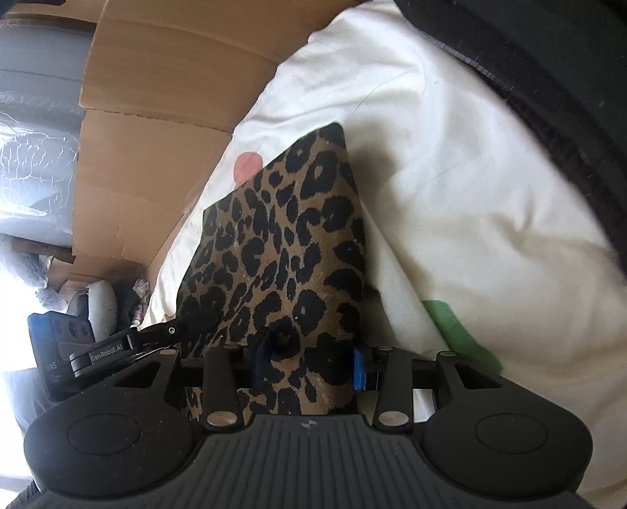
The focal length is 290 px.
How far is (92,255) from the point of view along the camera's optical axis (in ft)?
1.85

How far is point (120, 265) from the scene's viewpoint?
24.84 inches

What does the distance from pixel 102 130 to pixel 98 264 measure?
0.47 m

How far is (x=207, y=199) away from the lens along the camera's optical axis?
350 millimetres

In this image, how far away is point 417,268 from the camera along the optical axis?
5.07 inches

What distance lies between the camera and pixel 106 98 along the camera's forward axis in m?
0.21

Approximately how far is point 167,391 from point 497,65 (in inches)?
6.86

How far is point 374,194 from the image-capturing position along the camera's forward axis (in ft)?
0.50

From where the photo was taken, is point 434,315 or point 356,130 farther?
point 356,130

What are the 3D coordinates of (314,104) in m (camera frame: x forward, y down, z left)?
(0.193, -0.120, -0.004)

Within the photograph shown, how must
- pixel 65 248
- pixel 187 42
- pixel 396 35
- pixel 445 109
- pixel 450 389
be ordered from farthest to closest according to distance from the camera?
pixel 65 248 > pixel 187 42 > pixel 396 35 > pixel 445 109 > pixel 450 389

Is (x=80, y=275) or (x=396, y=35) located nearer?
(x=396, y=35)

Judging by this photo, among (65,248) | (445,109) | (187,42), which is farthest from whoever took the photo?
(65,248)

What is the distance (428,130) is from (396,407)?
126 mm

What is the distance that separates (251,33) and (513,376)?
1.052 ft

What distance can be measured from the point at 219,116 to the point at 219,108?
0.01 meters

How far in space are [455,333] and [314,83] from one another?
0.20 m

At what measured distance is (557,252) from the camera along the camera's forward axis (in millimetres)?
81

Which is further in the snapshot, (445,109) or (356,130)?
(356,130)

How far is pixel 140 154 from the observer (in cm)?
33.0

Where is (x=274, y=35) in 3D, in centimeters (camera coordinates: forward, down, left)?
(21.6, -22.4, 3.4)

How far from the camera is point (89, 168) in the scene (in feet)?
1.08

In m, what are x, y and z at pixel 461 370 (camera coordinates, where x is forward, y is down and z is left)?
(0.077, 0.032, -0.047)
